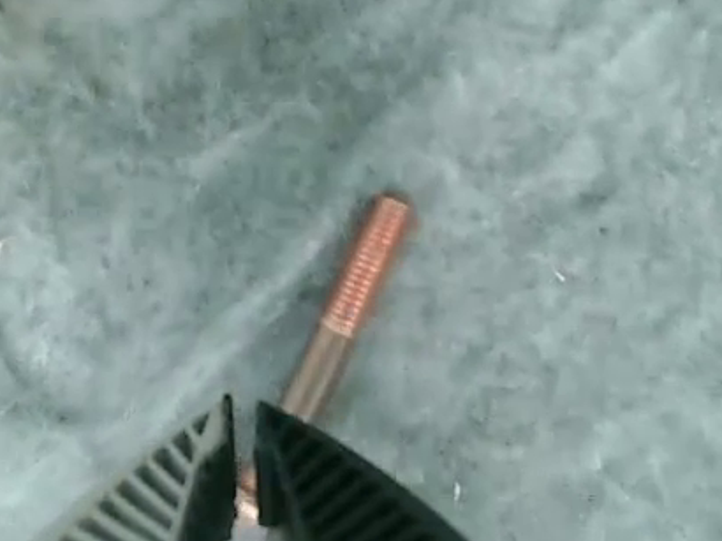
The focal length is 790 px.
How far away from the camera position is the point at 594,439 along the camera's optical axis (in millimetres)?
168

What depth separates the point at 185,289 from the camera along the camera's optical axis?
172mm

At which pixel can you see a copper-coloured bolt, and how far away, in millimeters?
(351, 309), 168 millimeters

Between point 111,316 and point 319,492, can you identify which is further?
point 111,316

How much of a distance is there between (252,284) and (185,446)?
0.202ft

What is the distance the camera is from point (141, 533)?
9.4 centimetres

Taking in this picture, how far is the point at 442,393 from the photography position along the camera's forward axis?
16.9cm

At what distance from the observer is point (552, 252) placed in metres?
0.169

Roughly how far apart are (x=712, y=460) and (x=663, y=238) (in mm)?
47

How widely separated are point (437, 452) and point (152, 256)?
75 millimetres

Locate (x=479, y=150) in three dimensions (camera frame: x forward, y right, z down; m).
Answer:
(0.169, 0.025, -0.025)

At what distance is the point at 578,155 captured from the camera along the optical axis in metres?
0.168

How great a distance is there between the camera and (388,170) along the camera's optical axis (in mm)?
170

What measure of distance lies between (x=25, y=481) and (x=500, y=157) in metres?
0.126

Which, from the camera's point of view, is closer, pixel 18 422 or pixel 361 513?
pixel 361 513

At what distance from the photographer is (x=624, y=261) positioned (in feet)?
0.551

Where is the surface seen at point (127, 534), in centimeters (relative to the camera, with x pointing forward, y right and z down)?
(9.4, -2.8, 3.2)
